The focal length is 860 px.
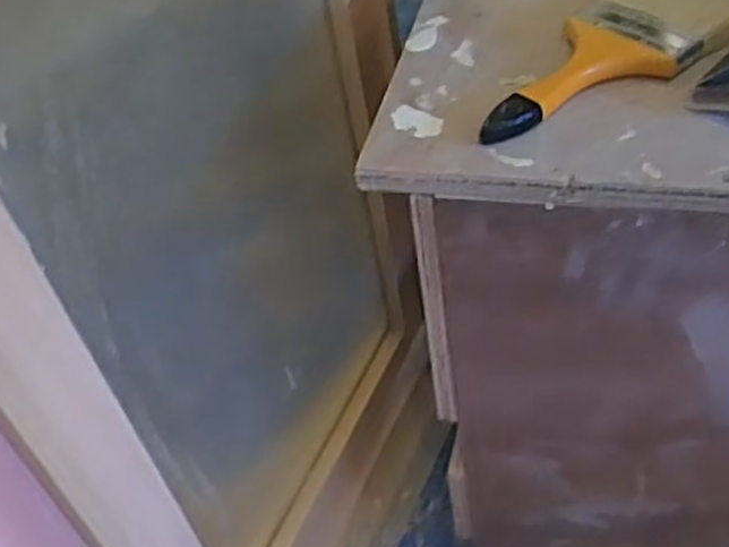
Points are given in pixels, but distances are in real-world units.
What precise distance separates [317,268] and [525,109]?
390 millimetres

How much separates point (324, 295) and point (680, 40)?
1.536 ft

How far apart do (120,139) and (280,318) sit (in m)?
0.304

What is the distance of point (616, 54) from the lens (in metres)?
0.566

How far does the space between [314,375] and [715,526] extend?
417mm

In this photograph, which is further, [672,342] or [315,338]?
[315,338]

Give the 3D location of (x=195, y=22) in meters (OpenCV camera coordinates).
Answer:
(-0.122, -0.182, 0.621)

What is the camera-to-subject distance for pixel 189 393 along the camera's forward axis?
716 millimetres

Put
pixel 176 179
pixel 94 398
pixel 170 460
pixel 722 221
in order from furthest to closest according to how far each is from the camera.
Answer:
pixel 170 460 → pixel 176 179 → pixel 94 398 → pixel 722 221

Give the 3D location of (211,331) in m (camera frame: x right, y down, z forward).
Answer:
(-0.128, 0.048, 0.731)

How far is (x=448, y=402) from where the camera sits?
70.4 cm

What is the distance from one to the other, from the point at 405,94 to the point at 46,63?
235mm

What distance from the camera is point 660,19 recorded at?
0.594m

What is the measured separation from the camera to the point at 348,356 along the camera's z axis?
98.5 centimetres

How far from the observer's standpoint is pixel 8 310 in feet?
1.548

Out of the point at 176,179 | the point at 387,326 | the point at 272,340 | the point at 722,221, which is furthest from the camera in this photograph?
the point at 387,326

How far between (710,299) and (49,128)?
1.400 feet

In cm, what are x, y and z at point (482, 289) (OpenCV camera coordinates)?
(8.2, 1.1, 58.8)

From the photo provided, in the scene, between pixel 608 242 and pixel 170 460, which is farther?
pixel 170 460

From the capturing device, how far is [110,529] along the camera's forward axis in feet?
2.009

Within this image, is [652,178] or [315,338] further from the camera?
[315,338]

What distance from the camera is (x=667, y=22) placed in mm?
591

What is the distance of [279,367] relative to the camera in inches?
33.63
